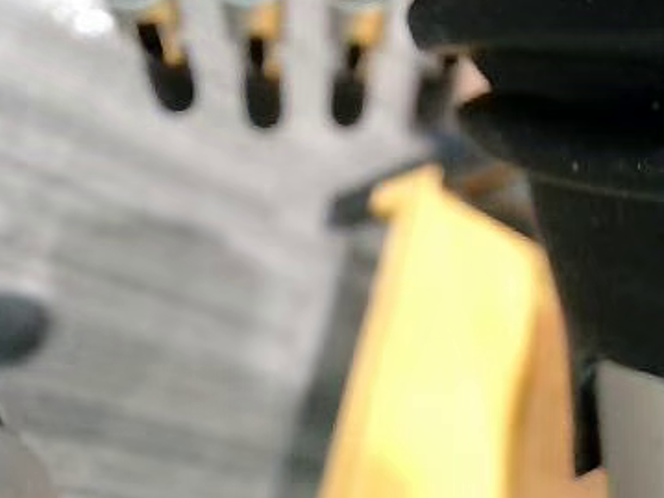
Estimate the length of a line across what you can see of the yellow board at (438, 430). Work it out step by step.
True size ≈ 15.7 cm
Edges: (341, 411), (517, 447)
Size in the image = √((517 - 341)² + (447 - 411)²) = 180 px
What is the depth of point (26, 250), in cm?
53.3
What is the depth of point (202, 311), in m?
0.60
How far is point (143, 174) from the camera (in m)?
0.59
